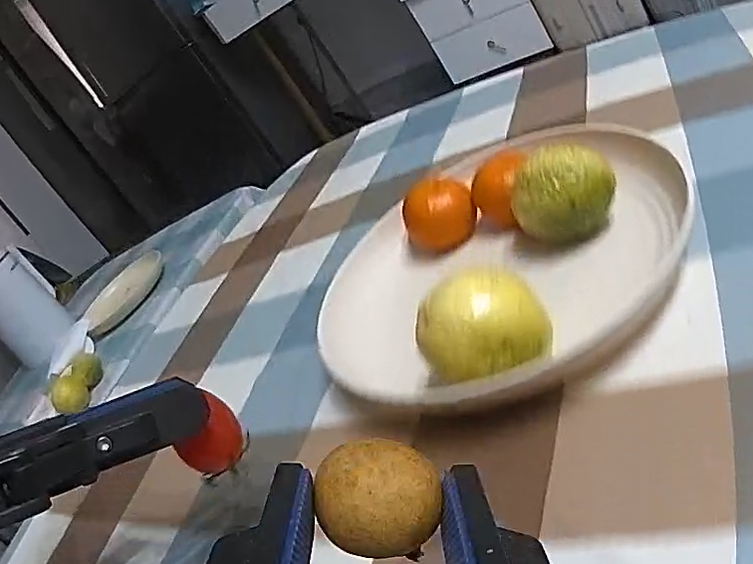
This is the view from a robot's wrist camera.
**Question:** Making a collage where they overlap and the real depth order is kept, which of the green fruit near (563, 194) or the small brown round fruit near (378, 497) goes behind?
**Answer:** the green fruit

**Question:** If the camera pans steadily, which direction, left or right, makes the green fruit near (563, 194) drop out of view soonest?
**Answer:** left

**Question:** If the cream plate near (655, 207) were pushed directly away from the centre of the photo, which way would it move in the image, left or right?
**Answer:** right

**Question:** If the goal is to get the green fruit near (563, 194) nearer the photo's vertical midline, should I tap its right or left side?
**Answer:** right

